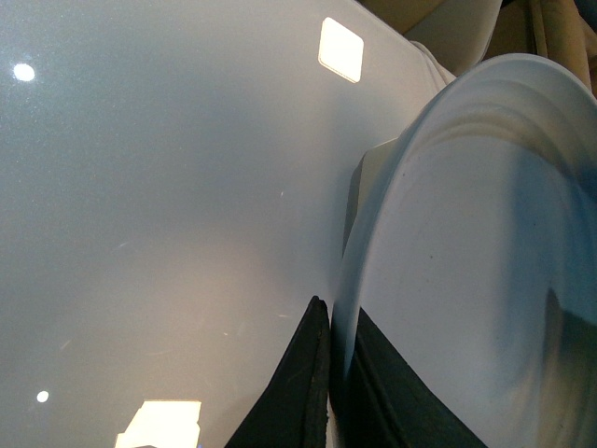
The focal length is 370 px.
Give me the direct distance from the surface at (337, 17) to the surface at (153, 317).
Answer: About 48.8 centimetres.
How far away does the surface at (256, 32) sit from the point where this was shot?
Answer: About 46.4 centimetres.
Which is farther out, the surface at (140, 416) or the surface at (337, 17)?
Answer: The surface at (337, 17).
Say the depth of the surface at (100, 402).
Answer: About 30.7 centimetres.
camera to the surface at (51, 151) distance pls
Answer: About 31.7 centimetres.
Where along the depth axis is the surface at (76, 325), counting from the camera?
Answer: About 30.7 centimetres.
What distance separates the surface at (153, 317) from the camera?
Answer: About 34.2 centimetres.
